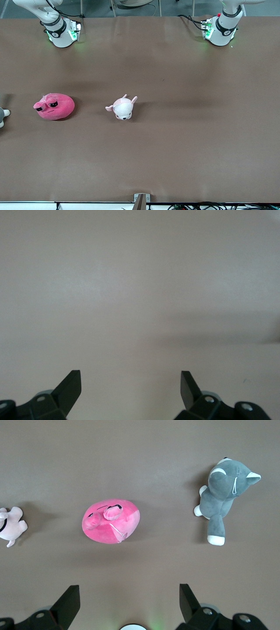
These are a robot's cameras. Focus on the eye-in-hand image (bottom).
end effector to the pink toy at (111, 522) axial - 0.32 m
the pink toy at (111, 522) vert. offset from the gripper axis, wrist cam - 0.03 m up
the pink toy at (111, 522) left/right of gripper - Left
